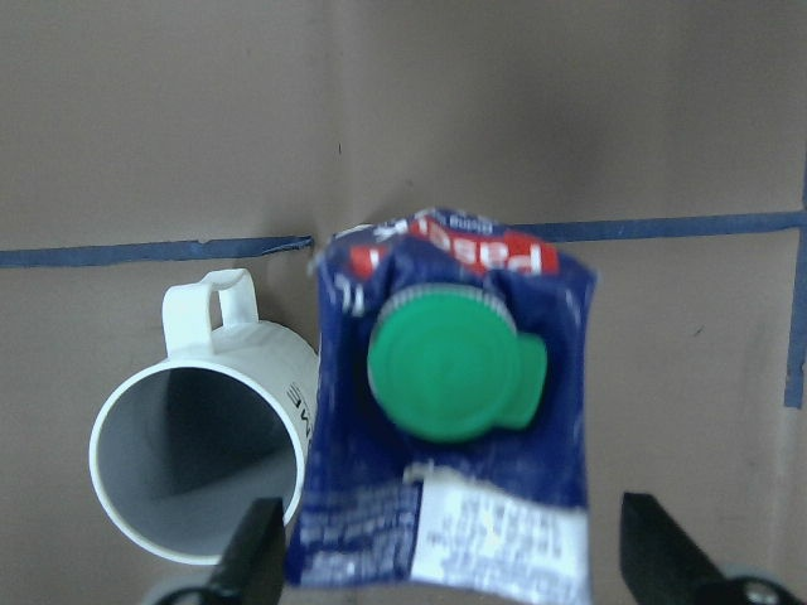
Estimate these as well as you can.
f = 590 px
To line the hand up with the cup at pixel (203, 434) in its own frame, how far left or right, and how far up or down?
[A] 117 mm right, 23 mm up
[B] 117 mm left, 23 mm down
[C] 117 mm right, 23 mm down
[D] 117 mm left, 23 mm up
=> [B]
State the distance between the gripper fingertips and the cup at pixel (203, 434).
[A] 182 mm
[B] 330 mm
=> [A]
